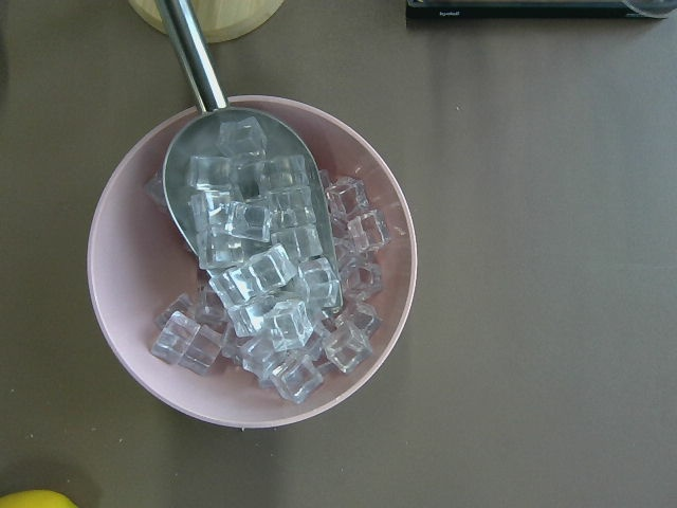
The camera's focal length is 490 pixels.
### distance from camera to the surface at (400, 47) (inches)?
About 15.5 inches from the camera.

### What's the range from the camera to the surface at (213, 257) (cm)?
30.4 centimetres from the camera.

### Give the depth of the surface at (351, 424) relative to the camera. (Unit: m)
The camera is 0.383 metres from the surface at (351, 424).

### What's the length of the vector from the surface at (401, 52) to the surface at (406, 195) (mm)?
That's roughly 115 millimetres.

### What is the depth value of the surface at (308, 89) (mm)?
Its depth is about 394 millimetres.

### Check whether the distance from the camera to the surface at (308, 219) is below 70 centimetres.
Yes.

